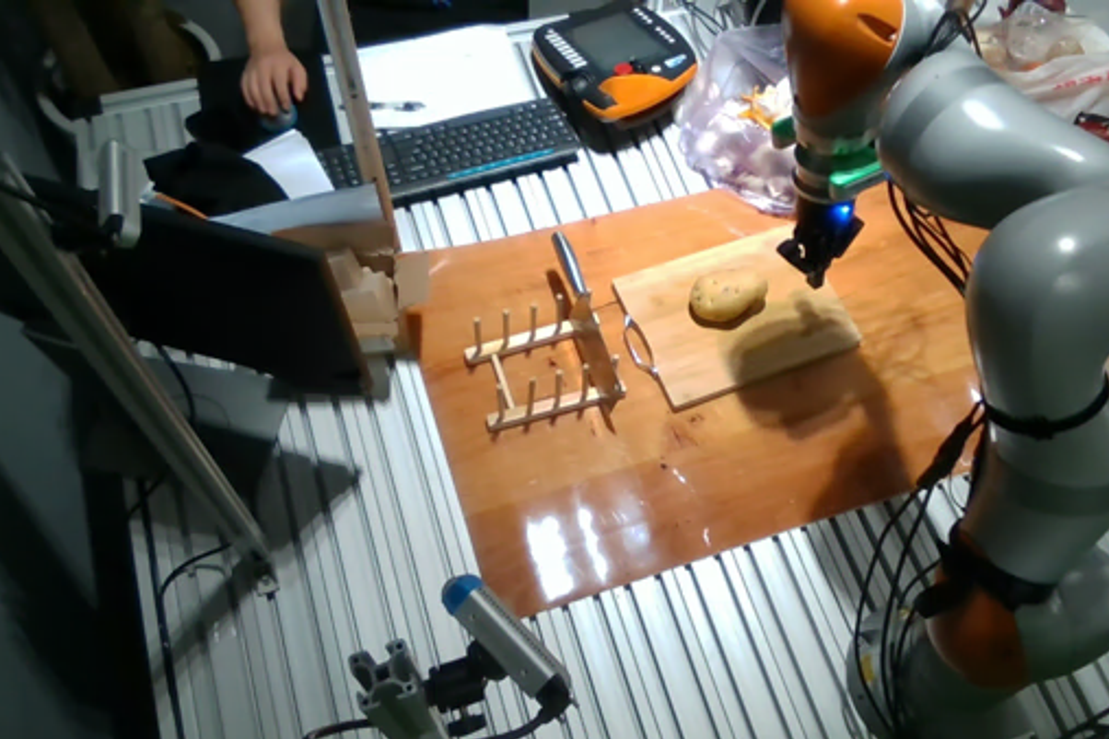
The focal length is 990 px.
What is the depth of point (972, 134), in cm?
87.6
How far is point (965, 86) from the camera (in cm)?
89.5
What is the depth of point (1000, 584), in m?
0.930
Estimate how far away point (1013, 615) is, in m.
0.933
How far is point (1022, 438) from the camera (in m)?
0.869
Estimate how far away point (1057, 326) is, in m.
0.770
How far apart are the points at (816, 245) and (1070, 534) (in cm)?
52.2
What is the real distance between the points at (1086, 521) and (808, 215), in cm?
51.7
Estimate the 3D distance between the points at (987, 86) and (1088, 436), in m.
0.324
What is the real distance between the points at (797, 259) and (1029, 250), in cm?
51.3
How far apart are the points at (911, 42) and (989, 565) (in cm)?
53.7
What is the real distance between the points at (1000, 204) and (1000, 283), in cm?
14.3
